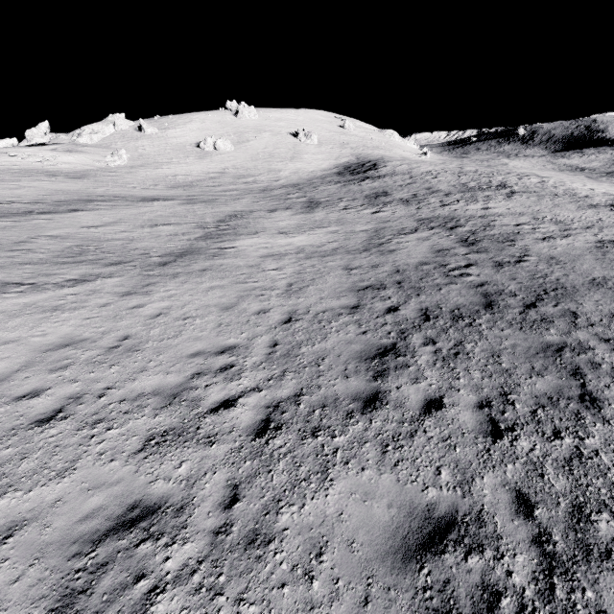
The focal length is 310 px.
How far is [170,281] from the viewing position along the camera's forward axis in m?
12.1

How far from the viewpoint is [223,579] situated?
12.0 feet

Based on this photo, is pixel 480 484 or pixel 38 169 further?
pixel 38 169

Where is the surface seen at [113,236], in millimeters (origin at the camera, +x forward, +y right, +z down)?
(17359, -10931, -3987)

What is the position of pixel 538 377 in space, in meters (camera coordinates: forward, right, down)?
(6.51, 4.91, 1.49)

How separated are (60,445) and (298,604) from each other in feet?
15.4

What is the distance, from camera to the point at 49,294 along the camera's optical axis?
10.6 metres

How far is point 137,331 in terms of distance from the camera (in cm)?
875

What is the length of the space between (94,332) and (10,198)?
2820 centimetres

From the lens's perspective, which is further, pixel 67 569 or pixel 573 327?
pixel 573 327

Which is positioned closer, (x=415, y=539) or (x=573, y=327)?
(x=415, y=539)

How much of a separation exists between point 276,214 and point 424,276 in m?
15.8

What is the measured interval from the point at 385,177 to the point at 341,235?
30077mm

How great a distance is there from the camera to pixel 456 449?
5070mm

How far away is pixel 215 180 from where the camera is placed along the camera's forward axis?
168 feet

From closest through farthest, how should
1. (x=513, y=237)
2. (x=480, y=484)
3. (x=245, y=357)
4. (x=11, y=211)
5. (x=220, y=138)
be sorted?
(x=480, y=484)
(x=245, y=357)
(x=513, y=237)
(x=11, y=211)
(x=220, y=138)

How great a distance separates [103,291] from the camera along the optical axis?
11.1 meters

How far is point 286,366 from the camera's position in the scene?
7.36 m

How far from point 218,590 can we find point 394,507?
242 centimetres

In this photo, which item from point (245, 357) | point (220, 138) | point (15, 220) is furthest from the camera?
point (220, 138)

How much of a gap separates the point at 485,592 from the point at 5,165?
6588 cm

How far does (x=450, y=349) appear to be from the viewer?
24.9ft

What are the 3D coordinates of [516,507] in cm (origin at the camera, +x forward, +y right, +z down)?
(420, 287, 275)
